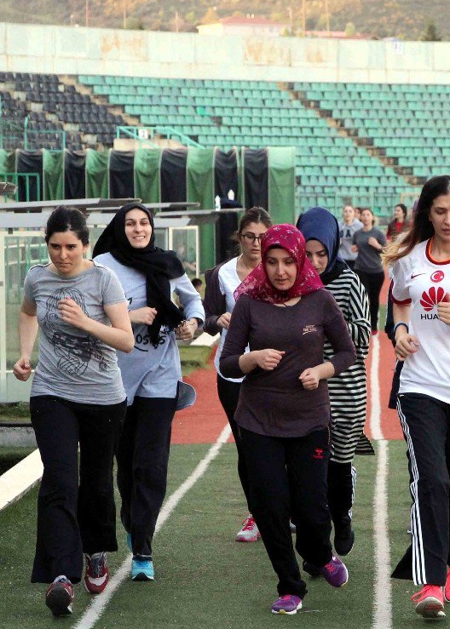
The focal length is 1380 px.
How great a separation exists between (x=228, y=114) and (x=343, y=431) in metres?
47.1

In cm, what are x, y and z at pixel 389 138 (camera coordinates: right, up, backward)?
(644, 693, -5434)

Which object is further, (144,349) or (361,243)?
(361,243)

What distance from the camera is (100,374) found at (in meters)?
6.26

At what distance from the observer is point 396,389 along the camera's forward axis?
6.22 metres

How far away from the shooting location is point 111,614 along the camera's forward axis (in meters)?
6.18

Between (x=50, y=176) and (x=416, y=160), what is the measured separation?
2457 centimetres

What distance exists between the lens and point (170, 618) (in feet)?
20.1

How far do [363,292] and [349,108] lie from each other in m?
49.9

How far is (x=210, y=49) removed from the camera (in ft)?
188

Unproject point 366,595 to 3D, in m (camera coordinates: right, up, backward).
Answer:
(0.67, -1.32, -6.48)

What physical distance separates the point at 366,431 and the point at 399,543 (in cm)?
486

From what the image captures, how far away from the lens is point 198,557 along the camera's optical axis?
24.3 feet

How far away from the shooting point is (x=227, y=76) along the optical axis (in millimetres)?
57085

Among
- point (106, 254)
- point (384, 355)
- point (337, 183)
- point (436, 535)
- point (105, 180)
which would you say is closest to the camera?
point (436, 535)

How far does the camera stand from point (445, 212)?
235 inches

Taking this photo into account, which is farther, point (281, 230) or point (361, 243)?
point (361, 243)

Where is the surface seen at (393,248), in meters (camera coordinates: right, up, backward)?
(0.76, 0.30, -6.25)

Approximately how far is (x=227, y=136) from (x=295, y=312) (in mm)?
45499

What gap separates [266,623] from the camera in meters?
6.00

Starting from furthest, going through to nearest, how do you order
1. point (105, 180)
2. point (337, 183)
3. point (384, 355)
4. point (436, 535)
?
point (337, 183) → point (105, 180) → point (384, 355) → point (436, 535)

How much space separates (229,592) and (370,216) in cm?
1415
